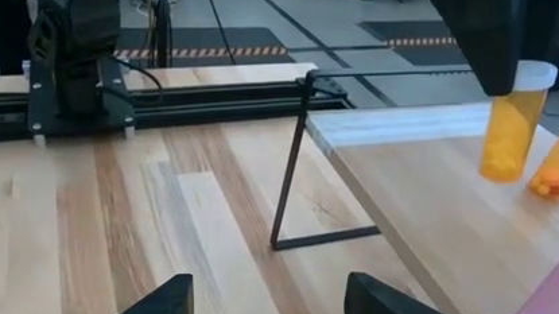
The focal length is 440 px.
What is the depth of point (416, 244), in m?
0.238
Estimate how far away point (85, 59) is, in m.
0.495
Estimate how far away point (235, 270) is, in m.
0.407
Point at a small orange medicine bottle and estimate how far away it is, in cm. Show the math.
Position in the image: (516, 108)
Edge pixels: (492, 179), (534, 61)
Span in pixels = sqrt((534 - 492)^2 + (179 - 61)^2) = 125 px
True span: about 6.5 cm
Depth = focal length * true span / span in pixels = 440 * 6.5 / 125 = 22.9 cm
